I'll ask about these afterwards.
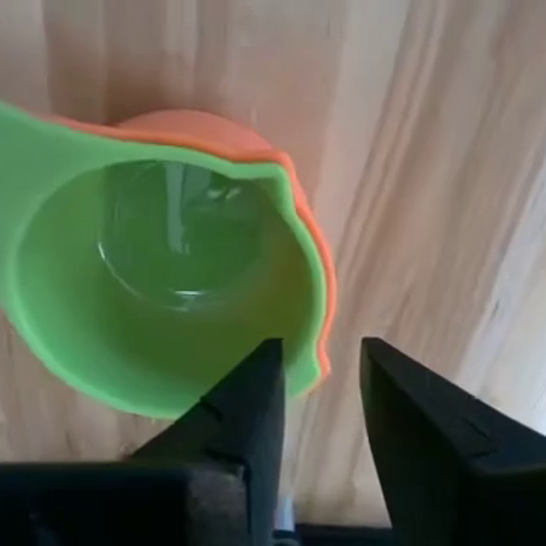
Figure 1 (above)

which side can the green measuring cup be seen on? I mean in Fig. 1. left
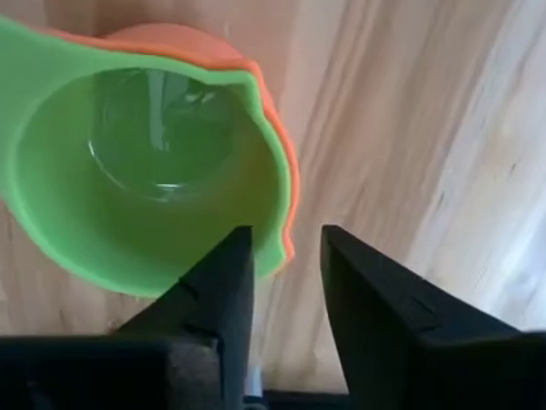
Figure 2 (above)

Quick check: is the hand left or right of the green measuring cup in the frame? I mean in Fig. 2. right
